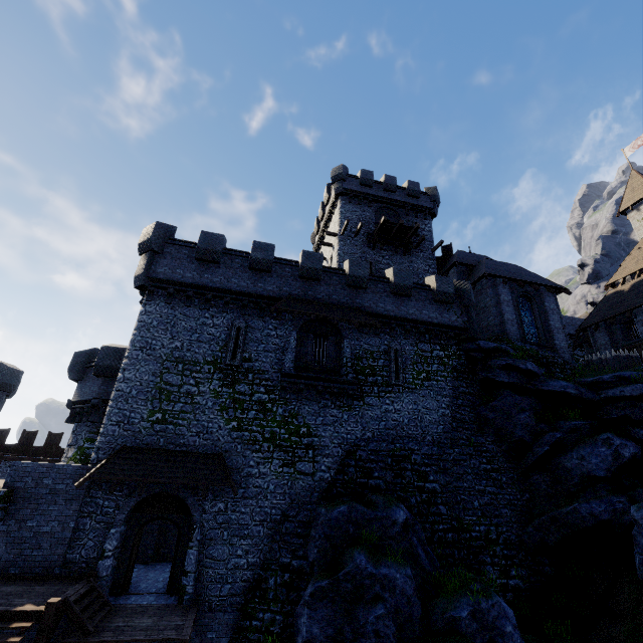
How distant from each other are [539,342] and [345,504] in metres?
17.9

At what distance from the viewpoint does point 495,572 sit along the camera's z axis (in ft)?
48.4

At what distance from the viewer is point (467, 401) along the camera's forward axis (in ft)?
62.8

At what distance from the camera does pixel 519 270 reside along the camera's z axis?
25734mm

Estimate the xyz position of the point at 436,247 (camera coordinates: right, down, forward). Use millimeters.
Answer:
(10869, -6977, 30375)

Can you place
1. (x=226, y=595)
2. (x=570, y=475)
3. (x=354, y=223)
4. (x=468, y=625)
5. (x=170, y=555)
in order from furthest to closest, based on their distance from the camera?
1. (x=354, y=223)
2. (x=170, y=555)
3. (x=570, y=475)
4. (x=226, y=595)
5. (x=468, y=625)

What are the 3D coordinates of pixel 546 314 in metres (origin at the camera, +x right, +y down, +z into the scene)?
(16.32, -0.47, 23.36)

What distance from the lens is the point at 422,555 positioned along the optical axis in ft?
44.5

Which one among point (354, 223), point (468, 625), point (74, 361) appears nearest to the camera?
point (468, 625)

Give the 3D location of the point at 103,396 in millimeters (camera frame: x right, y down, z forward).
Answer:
(-12812, 4409, 18938)

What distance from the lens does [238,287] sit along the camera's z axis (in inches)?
724

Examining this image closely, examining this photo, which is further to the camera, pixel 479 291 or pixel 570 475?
pixel 479 291

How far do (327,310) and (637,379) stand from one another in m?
17.1

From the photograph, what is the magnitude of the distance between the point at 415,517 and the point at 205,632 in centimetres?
981

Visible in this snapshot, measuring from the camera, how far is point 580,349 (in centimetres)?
3966

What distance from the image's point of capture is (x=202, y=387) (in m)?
16.2

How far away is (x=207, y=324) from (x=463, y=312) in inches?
636

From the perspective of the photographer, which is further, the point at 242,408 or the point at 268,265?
the point at 268,265

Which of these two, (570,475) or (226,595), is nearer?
(226,595)

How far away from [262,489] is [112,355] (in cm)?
1233

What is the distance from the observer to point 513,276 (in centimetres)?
2384

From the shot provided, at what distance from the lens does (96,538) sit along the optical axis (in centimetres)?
1300

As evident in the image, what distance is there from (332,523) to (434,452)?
23.1 ft
